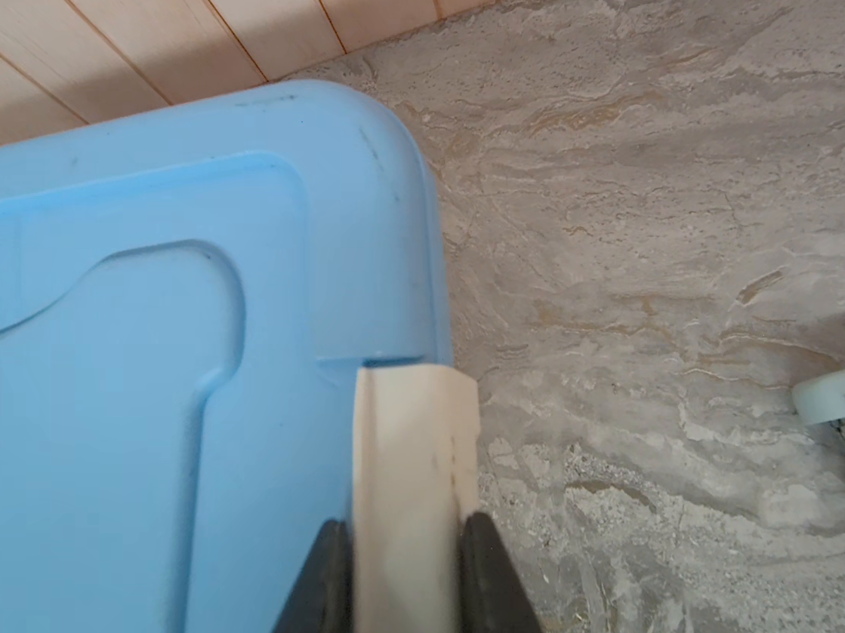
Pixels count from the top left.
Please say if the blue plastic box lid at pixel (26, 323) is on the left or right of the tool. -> Left.
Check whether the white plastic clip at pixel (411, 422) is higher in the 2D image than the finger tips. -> Yes.
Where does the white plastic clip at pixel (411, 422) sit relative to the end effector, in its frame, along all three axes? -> Right 0.3 cm, up 1.8 cm, forward 1.1 cm.
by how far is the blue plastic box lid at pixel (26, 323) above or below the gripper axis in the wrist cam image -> Up 1.0 cm.
